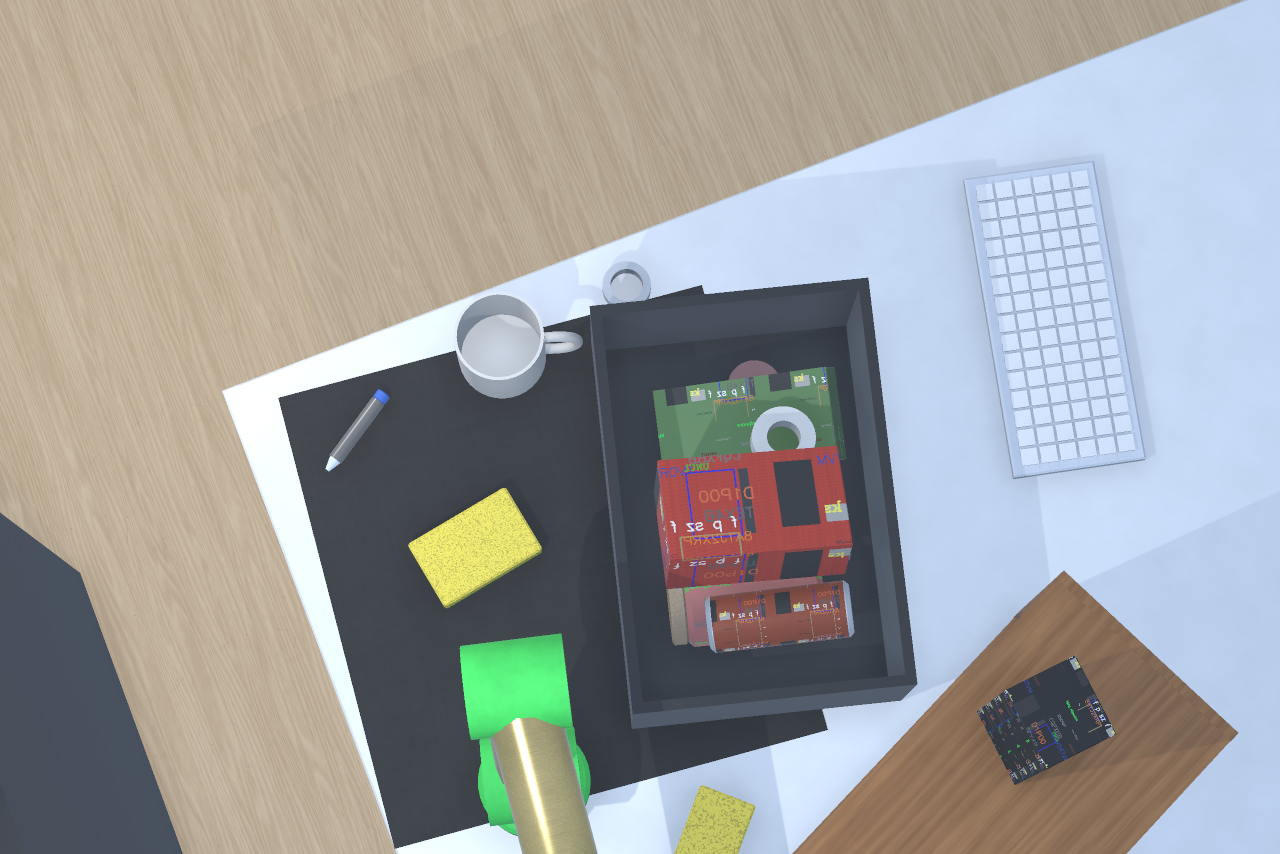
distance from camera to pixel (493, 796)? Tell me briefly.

Estimated at 2.88 m.

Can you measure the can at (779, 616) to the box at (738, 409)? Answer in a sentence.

My estimate is 0.22 m.

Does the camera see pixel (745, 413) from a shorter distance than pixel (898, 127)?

yes

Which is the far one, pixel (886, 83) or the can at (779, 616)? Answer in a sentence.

Pixel (886, 83) lies farther out.

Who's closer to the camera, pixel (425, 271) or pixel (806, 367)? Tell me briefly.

Looks like pixel (806, 367).

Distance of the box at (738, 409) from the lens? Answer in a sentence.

It's 3.01 m away.

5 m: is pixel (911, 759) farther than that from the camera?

no

